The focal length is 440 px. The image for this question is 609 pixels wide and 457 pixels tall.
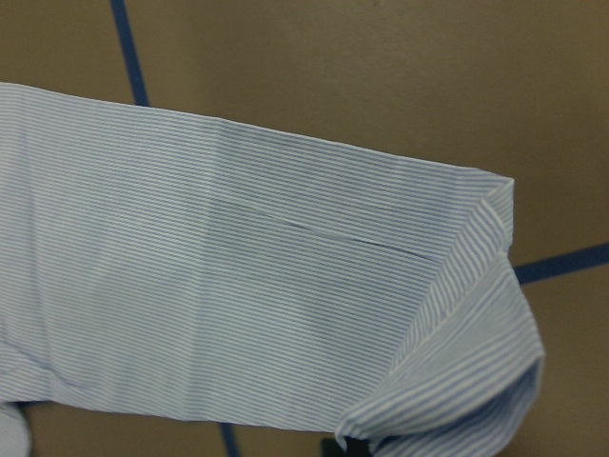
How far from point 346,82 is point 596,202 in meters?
0.145

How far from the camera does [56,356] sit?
0.291 metres

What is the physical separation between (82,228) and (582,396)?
307 millimetres

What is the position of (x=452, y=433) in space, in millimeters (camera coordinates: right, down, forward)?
(53, 74, 158)

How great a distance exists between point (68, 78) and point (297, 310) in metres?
0.217

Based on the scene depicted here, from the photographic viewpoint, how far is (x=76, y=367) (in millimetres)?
286

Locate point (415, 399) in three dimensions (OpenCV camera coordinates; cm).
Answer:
(3.8, 5.9, 15.1)

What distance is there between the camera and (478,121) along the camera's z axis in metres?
0.236

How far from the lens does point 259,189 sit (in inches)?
10.30

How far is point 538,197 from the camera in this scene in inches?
9.00

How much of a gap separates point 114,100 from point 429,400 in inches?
10.13

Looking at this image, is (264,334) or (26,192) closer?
(264,334)

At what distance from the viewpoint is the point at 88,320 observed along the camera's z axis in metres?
0.287

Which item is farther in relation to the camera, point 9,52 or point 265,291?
point 9,52

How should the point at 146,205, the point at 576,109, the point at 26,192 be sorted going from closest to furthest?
the point at 576,109
the point at 146,205
the point at 26,192

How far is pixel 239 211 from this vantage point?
264mm

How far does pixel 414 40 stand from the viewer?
244mm

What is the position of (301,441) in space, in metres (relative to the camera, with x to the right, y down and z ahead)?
(-0.003, 0.124, 0.254)

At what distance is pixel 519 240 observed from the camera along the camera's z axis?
9.07 inches

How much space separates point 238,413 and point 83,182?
17.9 cm

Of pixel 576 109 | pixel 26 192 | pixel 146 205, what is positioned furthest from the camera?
pixel 26 192

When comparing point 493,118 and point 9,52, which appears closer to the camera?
point 493,118

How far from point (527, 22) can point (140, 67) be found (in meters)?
0.229
